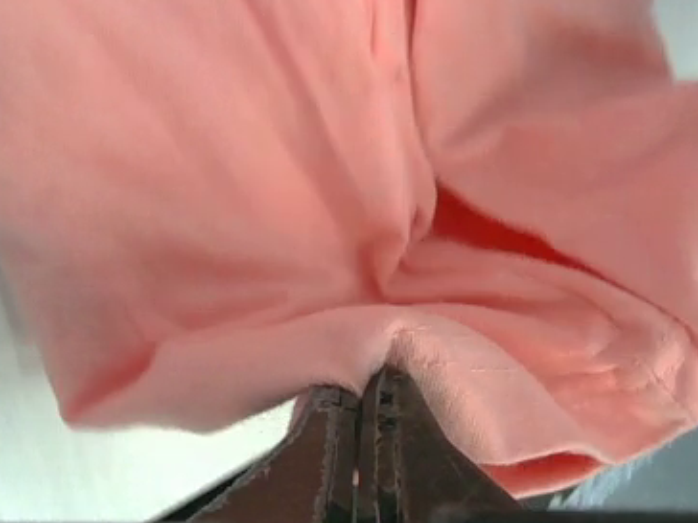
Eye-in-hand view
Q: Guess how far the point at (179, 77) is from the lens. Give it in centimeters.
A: 16.7 centimeters
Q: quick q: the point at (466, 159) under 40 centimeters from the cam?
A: yes
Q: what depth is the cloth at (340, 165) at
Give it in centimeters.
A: 19.5 centimeters
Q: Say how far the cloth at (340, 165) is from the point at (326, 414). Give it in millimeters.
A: 91 millimeters
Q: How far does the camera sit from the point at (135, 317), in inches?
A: 6.8 inches
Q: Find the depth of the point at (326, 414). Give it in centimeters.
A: 11.5 centimeters
